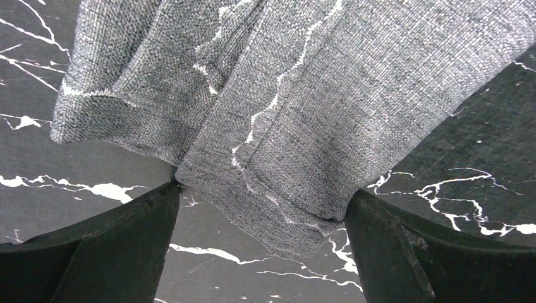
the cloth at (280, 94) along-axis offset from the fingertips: 7 mm
